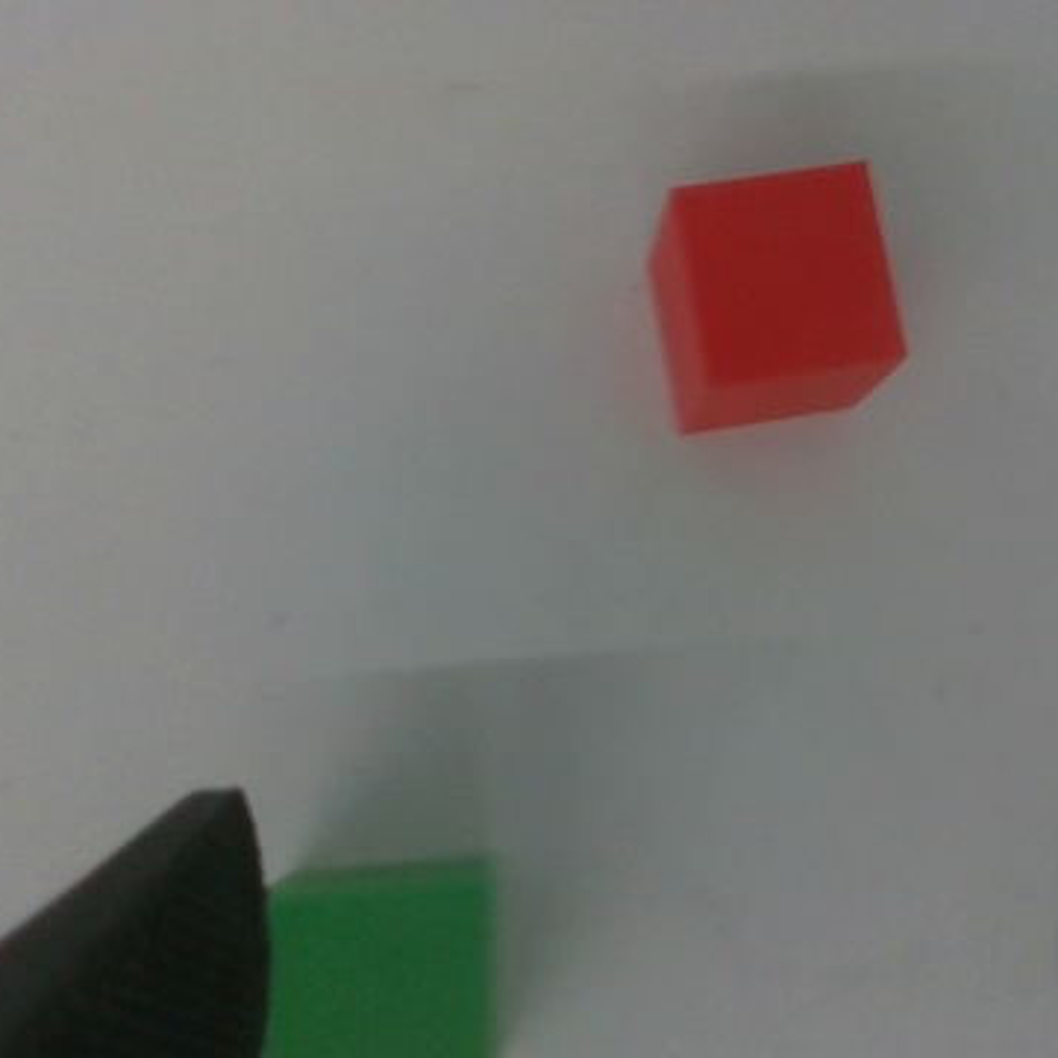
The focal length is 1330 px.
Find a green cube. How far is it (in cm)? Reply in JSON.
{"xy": [380, 947], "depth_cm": 27.6}
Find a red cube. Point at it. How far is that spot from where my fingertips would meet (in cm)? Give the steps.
Where the fingertips would meet: at (694, 855), depth ≈ 11.9 cm
Red cube: at (783, 295), depth ≈ 30.8 cm
Ahead = object depth − fingertip depth = 30.8 − 11.9 = 18.9 cm
Right of the fingertips ≈ 2.7 cm
Down from the fingertips ≈ -8.4 cm
Total distance = √(ahead² + right² + down²) = √(18.9² + 2.7² + (-8.4)²) = 20.9 cm
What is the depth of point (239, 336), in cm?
34.5
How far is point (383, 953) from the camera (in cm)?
27.6
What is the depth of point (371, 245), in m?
0.352
